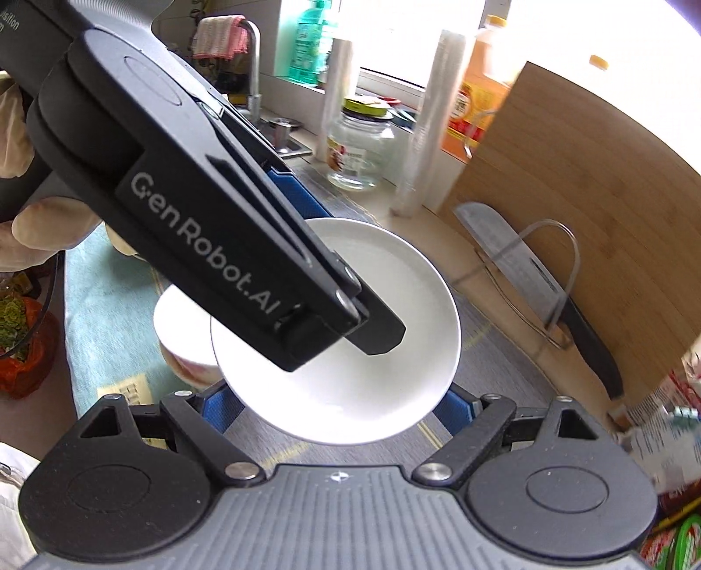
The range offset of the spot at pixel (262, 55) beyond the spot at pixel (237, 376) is 24.4 inches.
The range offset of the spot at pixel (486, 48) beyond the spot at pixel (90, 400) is 4.2 inches.
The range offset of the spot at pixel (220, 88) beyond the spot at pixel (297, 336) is 30.7 inches.
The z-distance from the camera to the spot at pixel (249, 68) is 22.8 inches.
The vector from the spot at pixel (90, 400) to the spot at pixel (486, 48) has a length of 25.4 inches.
